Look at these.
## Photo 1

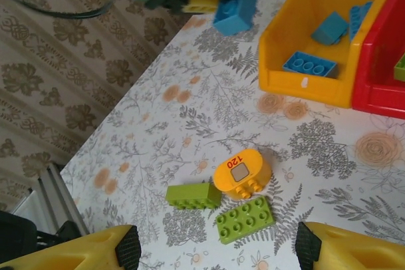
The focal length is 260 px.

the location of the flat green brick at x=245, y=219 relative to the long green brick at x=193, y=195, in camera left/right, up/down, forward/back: 0.058 m to the right, 0.020 m down and 0.026 m back
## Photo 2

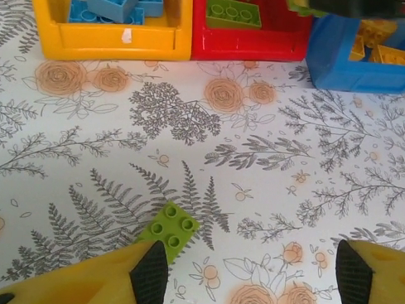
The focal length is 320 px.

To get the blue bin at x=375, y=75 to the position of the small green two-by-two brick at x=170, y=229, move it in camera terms 0.191 m to the left, 0.133 m down and 0.087 m back.
